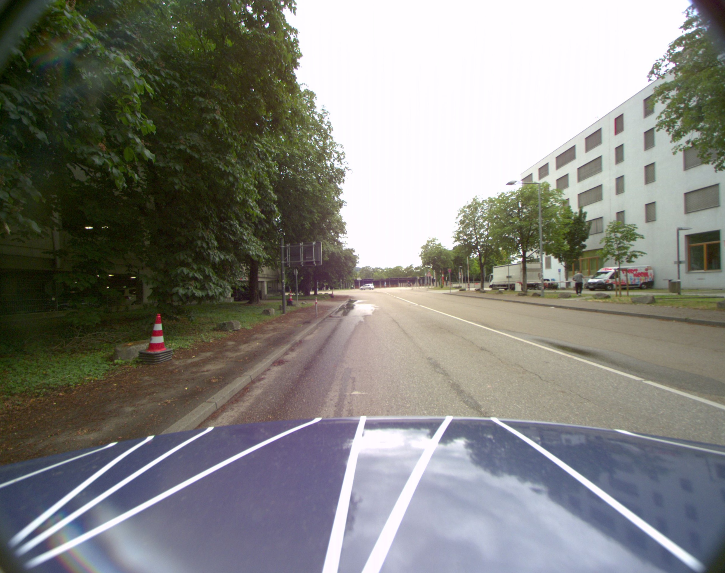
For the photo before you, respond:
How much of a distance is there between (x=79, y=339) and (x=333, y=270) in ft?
90.1

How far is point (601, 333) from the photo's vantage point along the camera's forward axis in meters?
7.55

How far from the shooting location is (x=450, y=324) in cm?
1023

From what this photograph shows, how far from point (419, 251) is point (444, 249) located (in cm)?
879

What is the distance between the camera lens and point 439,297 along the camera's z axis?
26.2 m

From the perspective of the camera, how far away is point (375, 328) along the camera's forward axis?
10155mm

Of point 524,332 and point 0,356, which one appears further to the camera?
point 524,332

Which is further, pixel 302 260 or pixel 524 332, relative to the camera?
pixel 302 260

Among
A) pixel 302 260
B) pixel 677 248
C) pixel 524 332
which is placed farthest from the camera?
pixel 677 248

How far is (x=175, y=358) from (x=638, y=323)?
46.6 feet

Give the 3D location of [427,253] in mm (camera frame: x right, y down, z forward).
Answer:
(11526, -6427, 46366)

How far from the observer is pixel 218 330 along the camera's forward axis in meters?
8.43

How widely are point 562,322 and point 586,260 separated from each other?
1316 inches

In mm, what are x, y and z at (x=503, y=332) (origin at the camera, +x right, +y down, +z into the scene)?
(4547, 1399, 8320)

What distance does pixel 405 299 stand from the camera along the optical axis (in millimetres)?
26070

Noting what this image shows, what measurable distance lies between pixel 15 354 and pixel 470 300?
2218cm

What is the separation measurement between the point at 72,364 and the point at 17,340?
354 centimetres

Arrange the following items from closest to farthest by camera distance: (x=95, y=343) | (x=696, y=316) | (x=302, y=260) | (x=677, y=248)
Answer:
(x=95, y=343) → (x=696, y=316) → (x=302, y=260) → (x=677, y=248)

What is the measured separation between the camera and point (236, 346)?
7.09 metres

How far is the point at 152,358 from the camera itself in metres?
4.93

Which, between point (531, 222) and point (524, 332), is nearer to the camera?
point (524, 332)

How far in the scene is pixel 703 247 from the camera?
2218 cm

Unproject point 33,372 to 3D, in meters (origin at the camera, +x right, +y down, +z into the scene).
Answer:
(-5.94, 1.49, 4.58)
